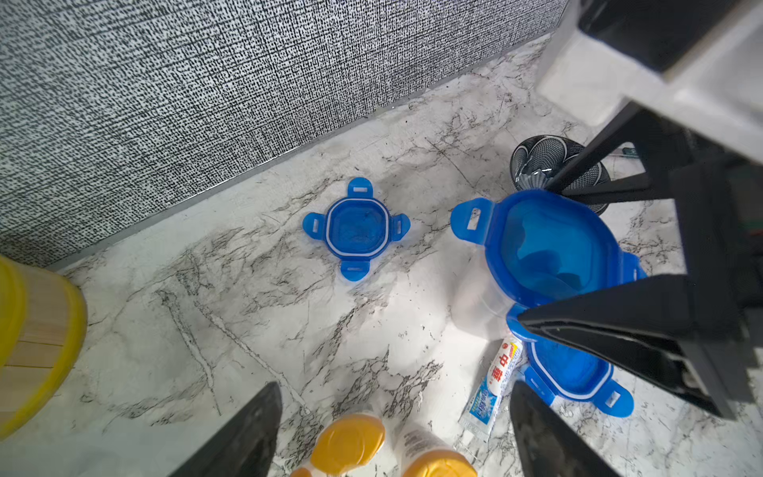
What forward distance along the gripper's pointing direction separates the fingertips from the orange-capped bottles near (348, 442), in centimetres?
2.1 cm
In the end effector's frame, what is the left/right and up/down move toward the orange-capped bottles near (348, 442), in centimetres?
2.3 cm to the left, then 6.8 cm down
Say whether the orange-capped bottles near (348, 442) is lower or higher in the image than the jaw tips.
lower
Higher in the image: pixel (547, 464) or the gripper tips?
the gripper tips
